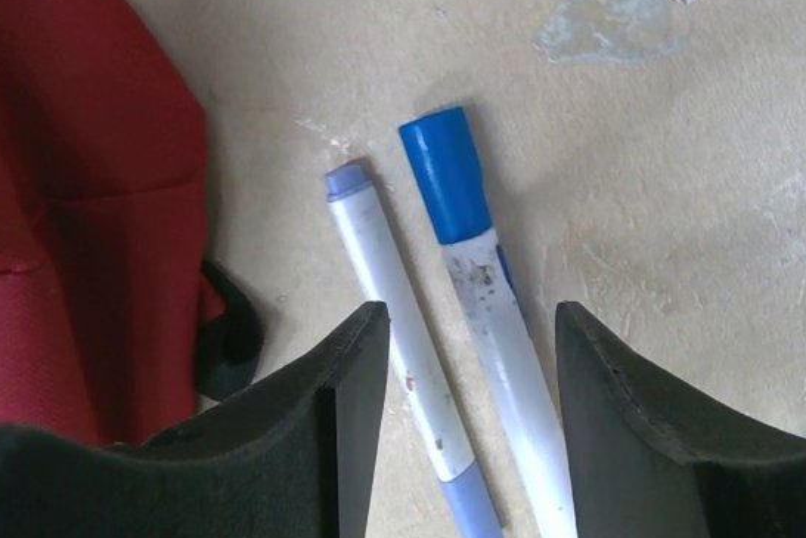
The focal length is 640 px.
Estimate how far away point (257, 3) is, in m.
0.162
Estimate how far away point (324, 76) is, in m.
0.165
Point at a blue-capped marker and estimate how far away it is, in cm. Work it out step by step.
Pixel: (437, 142)
Endpoints: (480, 361), (532, 344)
Size in pixels = √((532 − 480)² + (361 − 344)²) = 55 px
Physical size ≈ 1.4 cm
Distance = focal length × physical size / size in pixels = 640 × 1.4 / 55 = 16.3 cm
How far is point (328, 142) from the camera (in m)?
0.170
